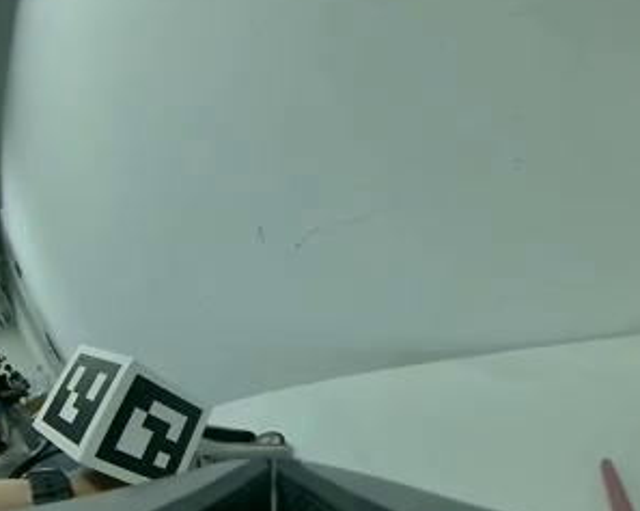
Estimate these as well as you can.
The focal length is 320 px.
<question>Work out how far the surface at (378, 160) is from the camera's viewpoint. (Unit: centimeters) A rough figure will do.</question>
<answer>34 cm</answer>
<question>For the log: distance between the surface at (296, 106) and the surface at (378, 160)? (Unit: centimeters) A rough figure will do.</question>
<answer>12 cm</answer>
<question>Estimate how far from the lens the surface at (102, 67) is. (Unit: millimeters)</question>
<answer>569 mm</answer>
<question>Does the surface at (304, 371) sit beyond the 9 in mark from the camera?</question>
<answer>yes</answer>
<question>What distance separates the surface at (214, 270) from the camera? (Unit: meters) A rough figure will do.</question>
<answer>0.55 m</answer>
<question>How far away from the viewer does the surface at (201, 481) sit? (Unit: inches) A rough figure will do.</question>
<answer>3 in</answer>
